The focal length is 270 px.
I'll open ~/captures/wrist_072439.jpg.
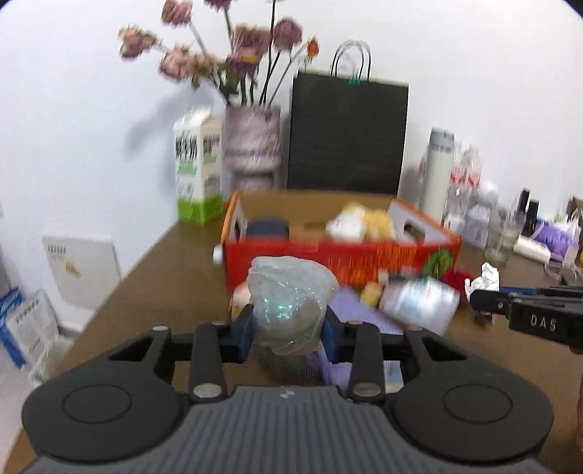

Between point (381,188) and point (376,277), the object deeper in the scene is point (381,188).
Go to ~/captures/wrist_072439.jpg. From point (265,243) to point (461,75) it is 73.8cm.
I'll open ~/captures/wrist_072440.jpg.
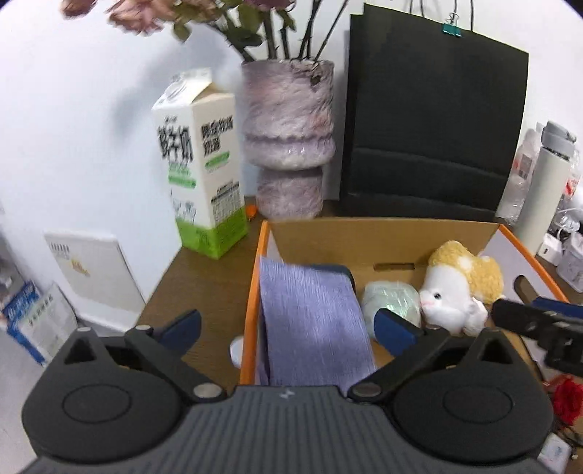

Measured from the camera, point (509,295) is 25.6cm away.
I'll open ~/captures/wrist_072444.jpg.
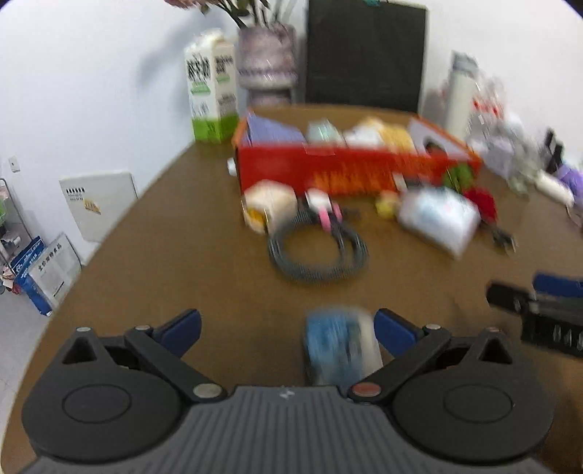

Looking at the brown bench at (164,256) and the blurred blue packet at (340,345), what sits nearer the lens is the blurred blue packet.
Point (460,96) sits 43.4cm from the camera.
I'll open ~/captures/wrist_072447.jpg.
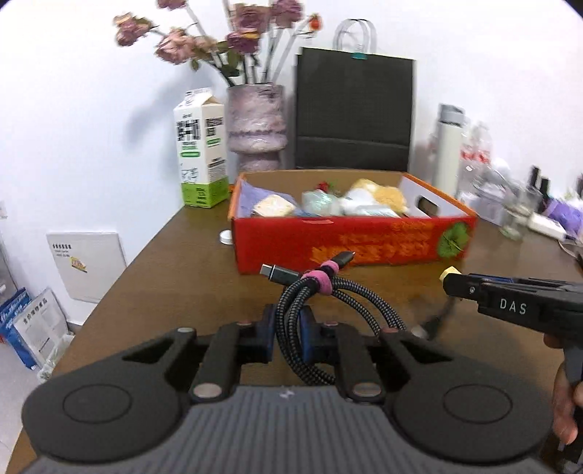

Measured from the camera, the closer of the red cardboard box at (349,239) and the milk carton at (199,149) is the red cardboard box.
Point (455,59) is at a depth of 50.0cm.
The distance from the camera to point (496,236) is 41.8cm.
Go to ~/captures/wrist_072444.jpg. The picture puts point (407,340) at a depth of 10.1cm.
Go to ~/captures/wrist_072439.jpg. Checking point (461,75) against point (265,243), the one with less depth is point (265,243).
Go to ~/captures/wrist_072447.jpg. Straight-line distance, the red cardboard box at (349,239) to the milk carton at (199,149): 32.9cm.
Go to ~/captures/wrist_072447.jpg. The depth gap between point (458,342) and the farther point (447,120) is 26.1cm.
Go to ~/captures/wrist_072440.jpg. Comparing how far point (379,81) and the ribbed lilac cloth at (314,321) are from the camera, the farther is point (379,81).
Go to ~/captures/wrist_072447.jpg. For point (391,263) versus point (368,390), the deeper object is point (391,263).
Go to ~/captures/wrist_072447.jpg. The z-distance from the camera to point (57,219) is 75.7cm.
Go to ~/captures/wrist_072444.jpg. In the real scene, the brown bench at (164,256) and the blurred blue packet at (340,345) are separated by 18.9cm, point to point.
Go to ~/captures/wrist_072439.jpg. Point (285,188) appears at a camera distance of 69.1cm.
